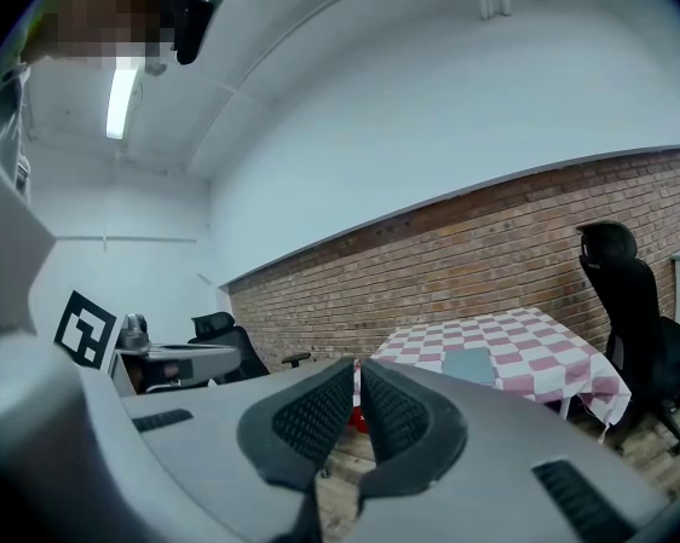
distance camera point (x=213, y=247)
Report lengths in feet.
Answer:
7.8 ft
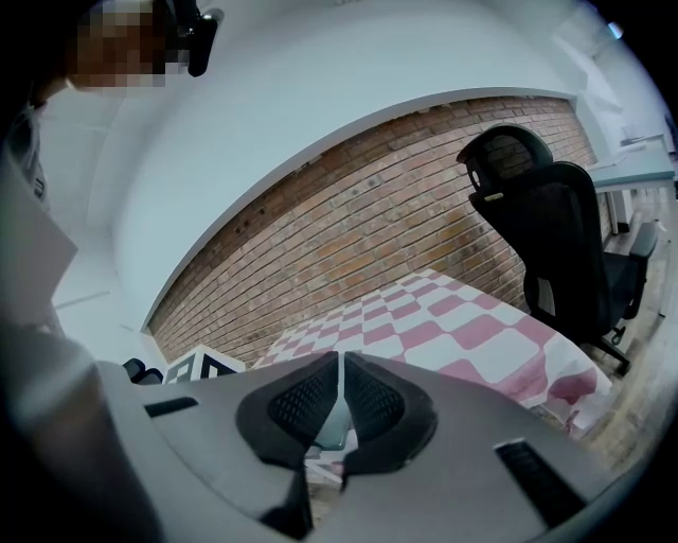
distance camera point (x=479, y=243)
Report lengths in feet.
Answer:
2.0 ft
